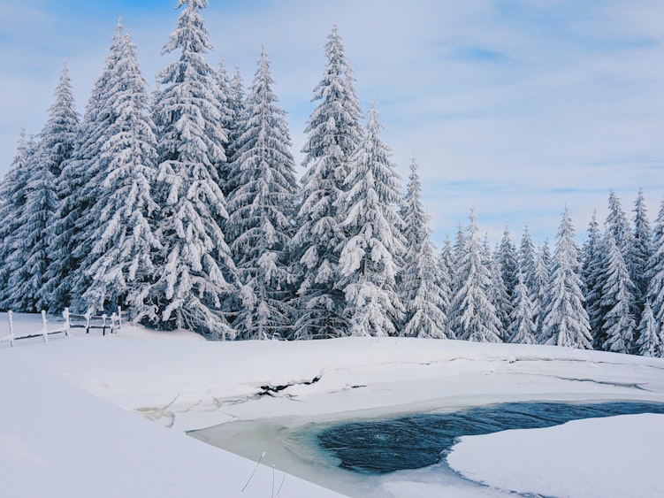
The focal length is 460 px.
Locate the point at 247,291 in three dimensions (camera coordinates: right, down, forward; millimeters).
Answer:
(-4329, 2195, 24358)

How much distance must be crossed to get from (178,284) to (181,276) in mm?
517

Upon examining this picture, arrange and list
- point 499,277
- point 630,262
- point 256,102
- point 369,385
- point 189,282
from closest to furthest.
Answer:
point 369,385 → point 189,282 → point 256,102 → point 630,262 → point 499,277

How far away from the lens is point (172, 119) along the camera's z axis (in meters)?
24.5

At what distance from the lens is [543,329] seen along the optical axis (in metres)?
32.9

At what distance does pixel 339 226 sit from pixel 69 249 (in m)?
17.4

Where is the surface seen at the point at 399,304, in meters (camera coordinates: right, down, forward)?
(3.42, 2.82, 23.18)

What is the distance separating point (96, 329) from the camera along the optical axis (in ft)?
76.1

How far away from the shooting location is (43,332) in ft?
54.1

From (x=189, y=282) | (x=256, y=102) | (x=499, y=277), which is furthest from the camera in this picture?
(x=499, y=277)

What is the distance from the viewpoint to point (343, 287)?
2431cm

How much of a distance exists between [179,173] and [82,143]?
36.0 feet

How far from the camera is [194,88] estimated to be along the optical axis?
78.5ft

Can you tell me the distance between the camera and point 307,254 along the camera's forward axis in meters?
24.1

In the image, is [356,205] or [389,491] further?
[356,205]

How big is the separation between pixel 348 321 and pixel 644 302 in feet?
74.7

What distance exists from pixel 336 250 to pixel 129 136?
1152 cm

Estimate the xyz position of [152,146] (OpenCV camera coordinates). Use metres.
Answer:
(-9.11, -5.24, 24.53)

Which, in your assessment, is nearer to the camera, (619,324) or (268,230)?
(268,230)

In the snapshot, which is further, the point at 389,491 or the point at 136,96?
the point at 136,96

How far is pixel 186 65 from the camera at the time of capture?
24.0 meters

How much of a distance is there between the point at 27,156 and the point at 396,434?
3658 cm

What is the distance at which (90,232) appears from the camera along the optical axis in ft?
84.7
